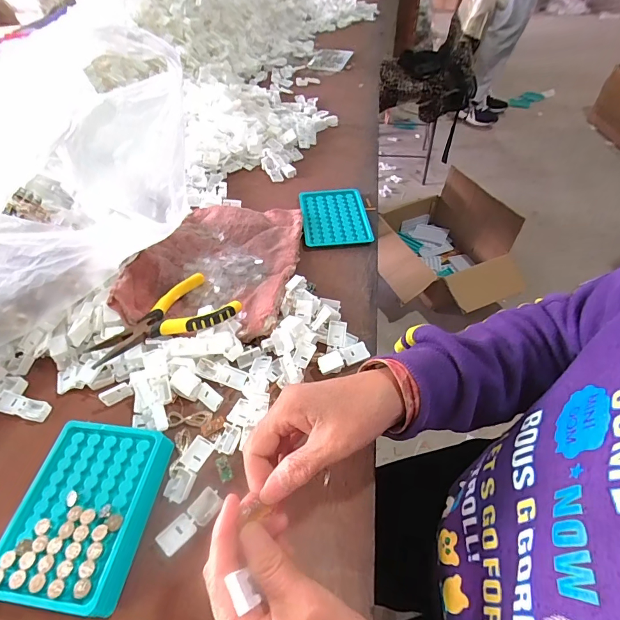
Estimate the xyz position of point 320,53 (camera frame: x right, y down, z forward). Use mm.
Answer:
(28, -671, 1012)

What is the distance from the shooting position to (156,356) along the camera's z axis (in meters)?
0.397

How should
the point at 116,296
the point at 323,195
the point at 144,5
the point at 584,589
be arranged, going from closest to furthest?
the point at 584,589 < the point at 116,296 < the point at 323,195 < the point at 144,5

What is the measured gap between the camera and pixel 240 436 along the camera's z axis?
0.366 m

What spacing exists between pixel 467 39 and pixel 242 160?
4.616 ft

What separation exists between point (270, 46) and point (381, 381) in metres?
1.049

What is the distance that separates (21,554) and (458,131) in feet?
8.250

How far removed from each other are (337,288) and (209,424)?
22.7cm

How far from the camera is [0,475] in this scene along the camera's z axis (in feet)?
1.188

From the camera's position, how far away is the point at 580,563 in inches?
7.54

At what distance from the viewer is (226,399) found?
0.397 meters

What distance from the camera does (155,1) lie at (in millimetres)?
869

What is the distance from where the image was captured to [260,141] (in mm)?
689

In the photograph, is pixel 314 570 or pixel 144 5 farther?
pixel 144 5

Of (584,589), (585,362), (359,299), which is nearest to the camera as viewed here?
(584,589)

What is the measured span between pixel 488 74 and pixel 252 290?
2.424 metres

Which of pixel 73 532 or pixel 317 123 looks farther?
pixel 317 123

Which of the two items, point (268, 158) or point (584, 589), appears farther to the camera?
point (268, 158)

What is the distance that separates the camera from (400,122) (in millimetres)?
2291

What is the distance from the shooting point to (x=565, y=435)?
9.28 inches

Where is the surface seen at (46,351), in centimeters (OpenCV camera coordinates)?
(-28.4, 4.5, 41.8)

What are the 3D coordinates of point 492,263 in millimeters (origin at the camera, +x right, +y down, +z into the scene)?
(615, -156, 1304)

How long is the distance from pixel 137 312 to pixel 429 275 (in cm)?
104.7
